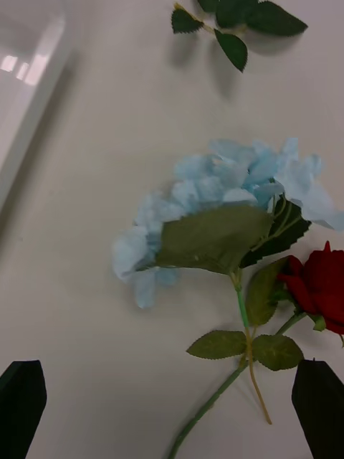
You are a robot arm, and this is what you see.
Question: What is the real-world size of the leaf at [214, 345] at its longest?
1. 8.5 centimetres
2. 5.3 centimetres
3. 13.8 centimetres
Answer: 2

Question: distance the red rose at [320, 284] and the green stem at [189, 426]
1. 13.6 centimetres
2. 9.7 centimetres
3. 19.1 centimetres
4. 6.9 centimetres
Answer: 3

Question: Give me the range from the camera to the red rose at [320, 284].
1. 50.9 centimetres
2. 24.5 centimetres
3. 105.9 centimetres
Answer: 2

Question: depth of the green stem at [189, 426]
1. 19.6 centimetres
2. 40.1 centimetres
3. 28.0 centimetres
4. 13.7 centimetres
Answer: 3

